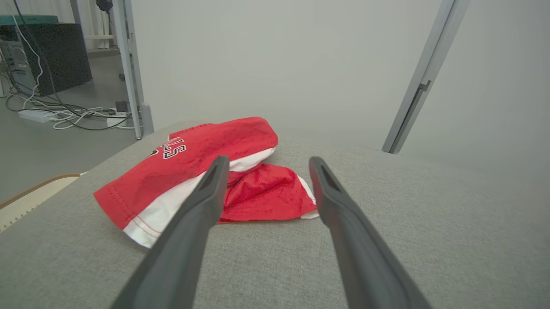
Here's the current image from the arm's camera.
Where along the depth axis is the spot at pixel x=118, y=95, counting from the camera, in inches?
around 62.6 in
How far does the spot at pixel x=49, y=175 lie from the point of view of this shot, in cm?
around 80.4 cm
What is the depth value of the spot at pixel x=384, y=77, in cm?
around 66.1 cm
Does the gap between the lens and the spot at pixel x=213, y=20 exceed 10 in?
yep
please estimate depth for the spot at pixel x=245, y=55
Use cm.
around 72.6 cm
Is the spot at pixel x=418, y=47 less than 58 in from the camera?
yep
